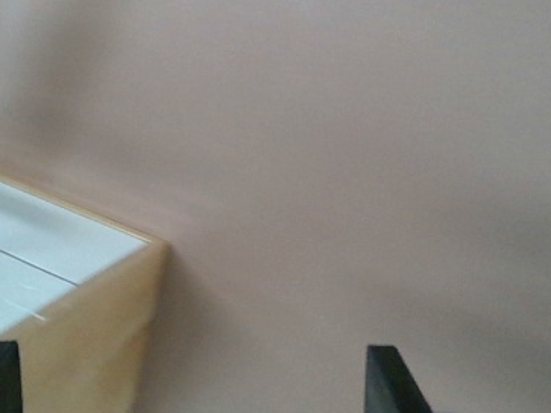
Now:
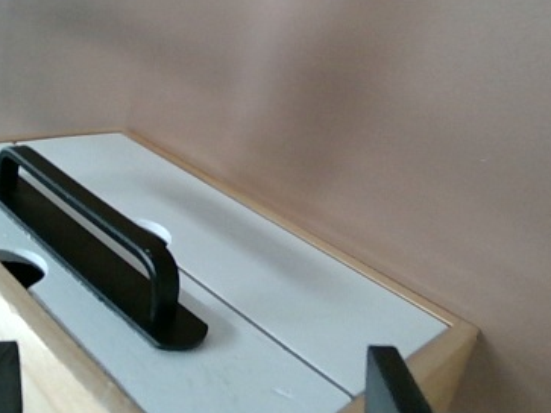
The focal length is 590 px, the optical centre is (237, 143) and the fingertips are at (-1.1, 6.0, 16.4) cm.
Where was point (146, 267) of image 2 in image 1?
out of view
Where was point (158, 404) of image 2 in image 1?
out of view
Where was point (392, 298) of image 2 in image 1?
[107, 229]
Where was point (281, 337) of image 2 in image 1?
[26, 258]
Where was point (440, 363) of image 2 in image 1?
[137, 264]
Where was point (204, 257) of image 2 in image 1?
out of view
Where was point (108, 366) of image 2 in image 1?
out of view
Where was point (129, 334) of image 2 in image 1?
out of view
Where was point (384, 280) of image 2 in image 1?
[103, 218]
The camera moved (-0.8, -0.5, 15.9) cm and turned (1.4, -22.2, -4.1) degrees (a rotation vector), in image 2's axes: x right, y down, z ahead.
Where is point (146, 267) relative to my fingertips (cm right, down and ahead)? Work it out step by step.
Same point in image 1: out of view, so can't triangulate
Estimated depth: about 26.8 cm
Right of the camera = (x - centre x) * depth / focal length = (146 - 237) * 26.8 / 590 = -4.1 cm
Down from the camera = (y - centre y) * depth / focal length = (267 - 143) * 26.8 / 590 = 5.6 cm
Offset = (right, down, depth) - fingertips = (-4.1, 5.6, 26.8) - (-1.1, 6.0, 16.4) = (-3.0, -0.4, 10.4) cm
Between the fingers? no
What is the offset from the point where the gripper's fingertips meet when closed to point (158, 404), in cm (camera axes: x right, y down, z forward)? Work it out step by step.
Same point in image 1: out of view, so can't triangulate
Estimated depth: about 22.6 cm
Right of the camera = (x - centre x) * depth / focal length = (158 - 237) * 22.6 / 590 = -3.0 cm
Down from the camera = (y - centre y) * depth / focal length = (404 - 143) * 22.6 / 590 = 10.0 cm
Offset = (right, down, depth) - fingertips = (-3.0, 10.0, 22.6) - (-1.1, 6.0, 16.4) = (-1.9, 4.0, 6.2) cm
Between the fingers? no
